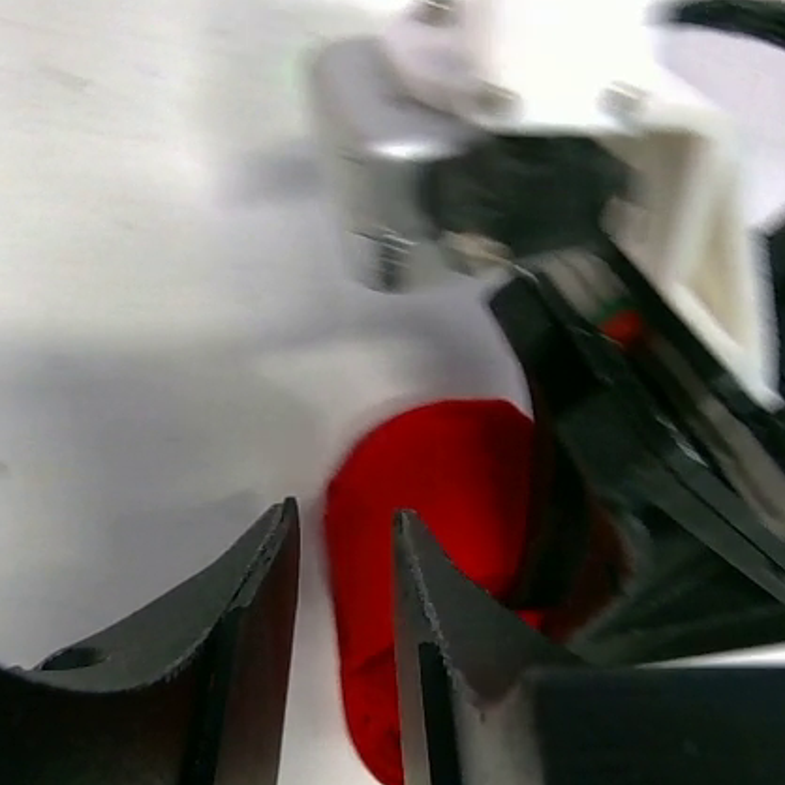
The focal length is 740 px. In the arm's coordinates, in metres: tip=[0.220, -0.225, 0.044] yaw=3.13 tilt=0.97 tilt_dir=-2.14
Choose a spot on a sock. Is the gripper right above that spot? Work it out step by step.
Sock: pixel (451, 477)
Spot straight below the gripper: (257, 494)
Offset right in the image ~ 0.054 m
Offset up in the image ~ 0.001 m
Image right, in the arm's axes = (cos(yaw), sin(yaw)) = (cos(3.13), sin(3.13)) = (-1.000, 0.012)
Image up, in the arm's axes = (-sin(yaw), cos(yaw)) = (-0.012, -1.000)
Move = offset right * image right + offset up * image up = 0.054 * (-1.000, 0.012) + 0.001 * (-0.012, -1.000) = (-0.054, 0.000) m
Goal = tip + move = (0.220, -0.225) + (-0.054, 0.000) = (0.166, -0.225) m
Length of the move = sqrt((-0.054)**2 + 0.000**2) = 0.054 m
Lined up (within 0.02 m)? 0.054 >= 0.02, so no
